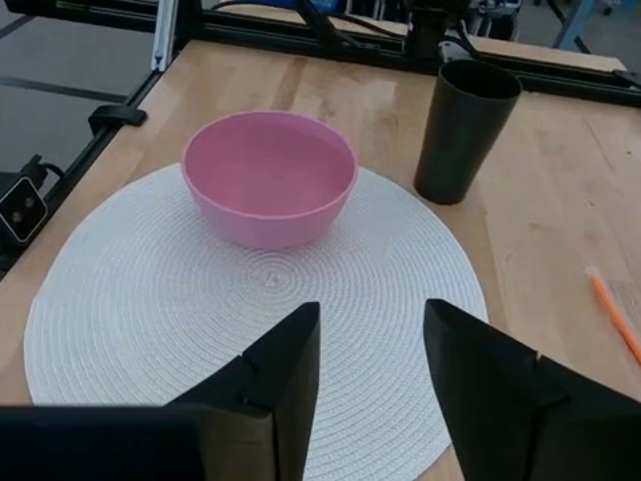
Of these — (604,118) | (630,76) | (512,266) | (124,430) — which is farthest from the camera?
(630,76)

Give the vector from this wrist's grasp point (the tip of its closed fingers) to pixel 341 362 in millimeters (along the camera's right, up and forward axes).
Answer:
(3, -73, 214)

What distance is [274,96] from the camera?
1.888 feet

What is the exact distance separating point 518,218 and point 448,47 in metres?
0.334

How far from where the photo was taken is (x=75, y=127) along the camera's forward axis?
183.3 cm

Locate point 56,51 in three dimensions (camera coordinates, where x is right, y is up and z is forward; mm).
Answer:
(-1377, 986, 2255)

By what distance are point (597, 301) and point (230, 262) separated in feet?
1.103

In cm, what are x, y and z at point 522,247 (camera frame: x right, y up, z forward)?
(20.3, -0.7, 42.7)

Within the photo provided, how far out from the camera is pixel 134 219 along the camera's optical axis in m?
0.400

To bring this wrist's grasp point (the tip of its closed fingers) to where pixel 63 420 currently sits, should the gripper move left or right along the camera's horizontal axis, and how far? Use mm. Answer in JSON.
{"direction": "left", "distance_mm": 33}

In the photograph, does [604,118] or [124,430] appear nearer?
[124,430]

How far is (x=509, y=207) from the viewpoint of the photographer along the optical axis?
467 mm

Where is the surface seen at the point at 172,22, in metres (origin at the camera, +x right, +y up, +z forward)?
(-0.206, 0.305, 0.602)

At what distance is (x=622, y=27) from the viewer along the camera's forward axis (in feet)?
10.711

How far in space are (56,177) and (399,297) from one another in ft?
1.152

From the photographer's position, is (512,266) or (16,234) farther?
(512,266)

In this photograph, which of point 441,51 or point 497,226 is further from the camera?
point 441,51

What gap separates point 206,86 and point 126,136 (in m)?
0.144

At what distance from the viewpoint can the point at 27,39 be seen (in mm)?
2320

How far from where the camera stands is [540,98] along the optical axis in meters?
0.645

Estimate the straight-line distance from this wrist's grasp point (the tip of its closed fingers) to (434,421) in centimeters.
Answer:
22.9

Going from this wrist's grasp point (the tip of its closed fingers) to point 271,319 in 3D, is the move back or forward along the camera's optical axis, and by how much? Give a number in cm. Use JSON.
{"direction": "forward", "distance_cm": 23.4}

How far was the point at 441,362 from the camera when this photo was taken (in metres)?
0.091

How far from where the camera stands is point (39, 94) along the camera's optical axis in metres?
1.980

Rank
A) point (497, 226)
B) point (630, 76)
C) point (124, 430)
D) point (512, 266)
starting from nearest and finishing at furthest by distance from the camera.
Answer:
1. point (124, 430)
2. point (512, 266)
3. point (497, 226)
4. point (630, 76)

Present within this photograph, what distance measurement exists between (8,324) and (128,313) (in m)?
0.086

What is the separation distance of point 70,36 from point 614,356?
2866mm
